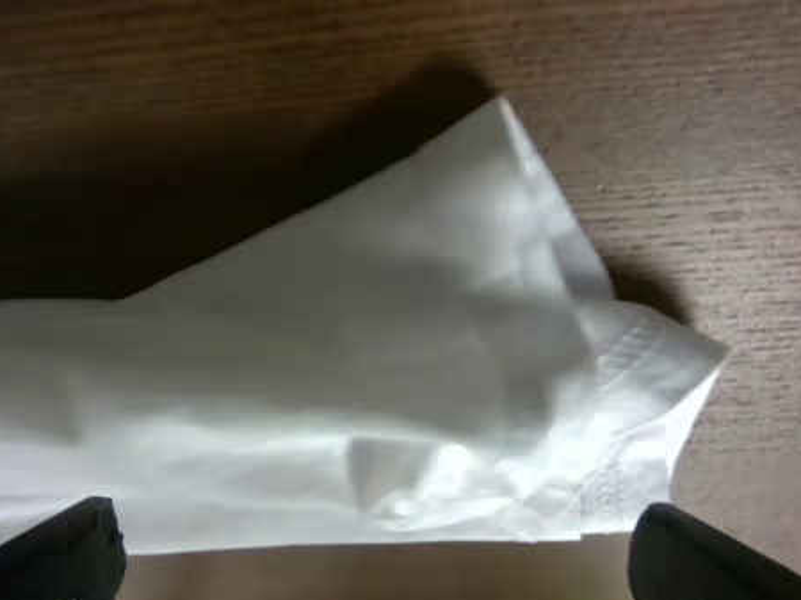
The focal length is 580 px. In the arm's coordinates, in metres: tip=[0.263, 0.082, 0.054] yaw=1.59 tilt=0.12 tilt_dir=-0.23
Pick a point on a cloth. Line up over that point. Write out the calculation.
Cloth: at (390, 381)
Where the gripper would land: (382, 374)
Error right in the image: about 0.002 m
Error up in the image: about -0.002 m
Image right, in the arm's axes = (cos(yaw), sin(yaw)) = (cos(1.59), sin(1.59)) = (-0.019, 1.000)
Image up, in the arm's axes = (-sin(yaw), cos(yaw)) = (-1.000, -0.019)
Move = error right * image right + error up * image up = 0.002 * (-0.019, 1.000) + (-0.002) * (-1.000, -0.019) = (0.002, 0.002) m
New position = tip + move = (0.263, 0.082) + (0.002, 0.002) = (0.265, 0.084) m
Length of the move = sqrt(0.002^2 + 0.002^2) = 0.003 m
Lined up already (within 0.02 m)? 0.003 < 0.02, so yes
